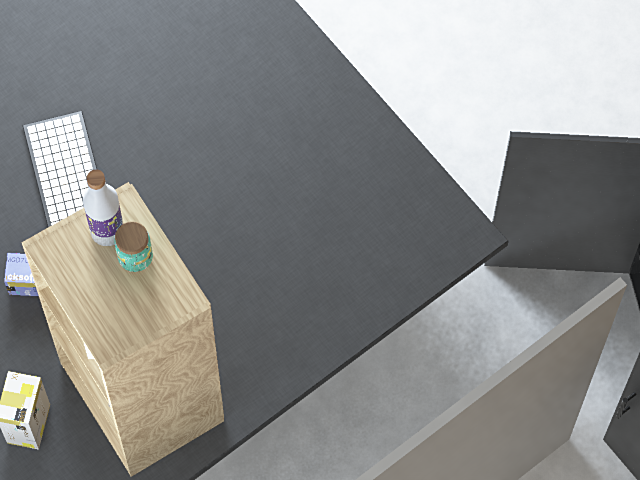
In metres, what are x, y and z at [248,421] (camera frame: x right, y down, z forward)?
(-0.144, 0.365, 4.420)

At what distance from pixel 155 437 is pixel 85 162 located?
0.680 m

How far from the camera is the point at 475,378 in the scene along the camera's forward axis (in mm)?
5164

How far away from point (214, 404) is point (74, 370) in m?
0.335

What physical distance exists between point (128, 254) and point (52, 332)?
21.72 inches

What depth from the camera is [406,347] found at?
5192 mm

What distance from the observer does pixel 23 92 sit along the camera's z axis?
4.695m

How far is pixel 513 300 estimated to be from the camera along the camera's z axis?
17.185ft

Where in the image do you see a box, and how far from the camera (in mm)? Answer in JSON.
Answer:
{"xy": [23, 410], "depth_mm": 4245}

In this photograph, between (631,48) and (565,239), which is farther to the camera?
(631,48)

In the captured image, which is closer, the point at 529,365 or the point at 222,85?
the point at 529,365

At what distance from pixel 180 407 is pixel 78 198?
0.619 m

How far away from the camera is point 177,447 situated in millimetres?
4390

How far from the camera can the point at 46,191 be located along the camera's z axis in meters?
4.590

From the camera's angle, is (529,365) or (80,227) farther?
(529,365)

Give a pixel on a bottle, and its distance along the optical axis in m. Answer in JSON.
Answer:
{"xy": [101, 209], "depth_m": 3.717}

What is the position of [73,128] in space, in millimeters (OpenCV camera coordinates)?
(-522, -236, 4648)

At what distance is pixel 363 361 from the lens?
5.179 meters

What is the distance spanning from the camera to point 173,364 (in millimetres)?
3953
